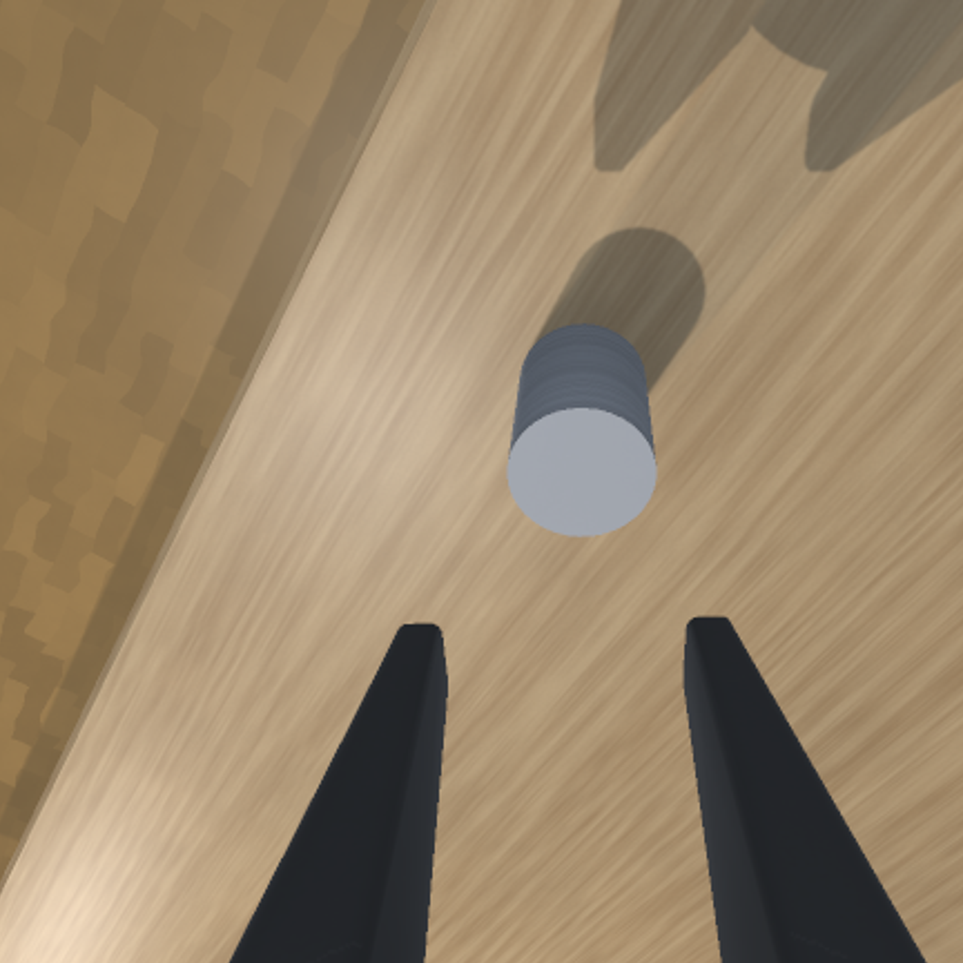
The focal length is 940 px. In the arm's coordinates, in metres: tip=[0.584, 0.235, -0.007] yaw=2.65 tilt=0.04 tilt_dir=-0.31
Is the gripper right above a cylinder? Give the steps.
Cylinder: at (582, 433)
Spot straight below the gripper: (570, 461)
Offset right in the image ≈ 0.003 m
Offset up in the image ≈ 0.006 m
Image right, in the arm's axes = (cos(yaw), sin(yaw)) = (cos(2.65), sin(2.65)) = (-0.882, 0.472)
Image up, in the arm's axes = (-sin(yaw), cos(yaw)) = (-0.472, -0.882)
Move = offset right * image right + offset up * image up = 0.003 * (-0.882, 0.472) + 0.006 * (-0.472, -0.882) = (-0.005, -0.004) m
Target = tip + move = (0.584, 0.235) + (-0.005, -0.004) = (0.579, 0.231) m
Distance to move = sqrt((-0.005)^2 + (-0.004)^2) = 0.006 m
Lined up (within 0.02 m)? 0.006 < 0.02, so yes
